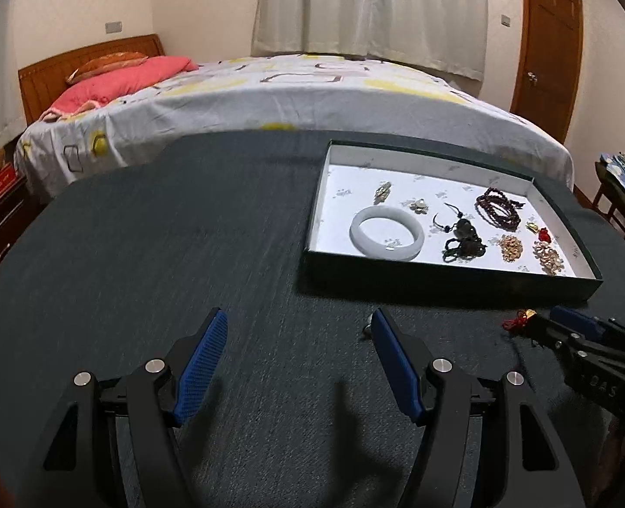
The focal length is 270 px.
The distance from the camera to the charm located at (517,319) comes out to 17.0 centimeters.
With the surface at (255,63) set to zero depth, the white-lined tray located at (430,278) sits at -91.5 centimeters.
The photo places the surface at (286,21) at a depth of 129.6 centimeters.
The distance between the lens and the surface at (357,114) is 50.1 centimeters.
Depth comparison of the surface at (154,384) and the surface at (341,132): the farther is the surface at (341,132).
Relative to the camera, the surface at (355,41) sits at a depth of 134.0 centimeters.
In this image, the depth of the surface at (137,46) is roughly 117.3 centimeters.
